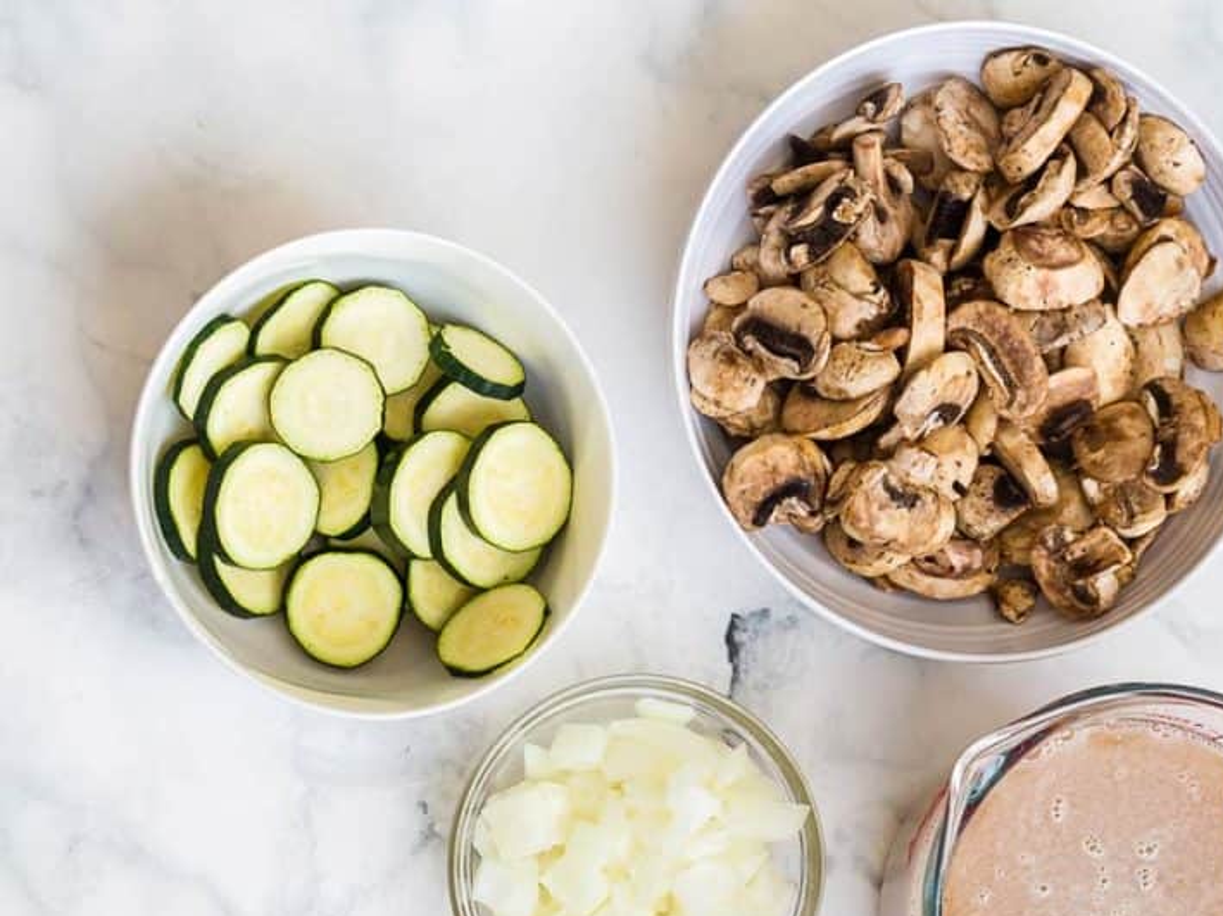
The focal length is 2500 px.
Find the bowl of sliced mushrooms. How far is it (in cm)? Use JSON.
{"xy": [978, 340], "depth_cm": 83.8}
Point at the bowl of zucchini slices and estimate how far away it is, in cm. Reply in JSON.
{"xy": [371, 470], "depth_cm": 83.3}
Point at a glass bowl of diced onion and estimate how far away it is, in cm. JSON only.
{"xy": [637, 866], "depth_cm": 82.2}
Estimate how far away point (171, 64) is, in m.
0.864
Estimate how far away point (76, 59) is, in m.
0.861
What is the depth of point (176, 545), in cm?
80.8
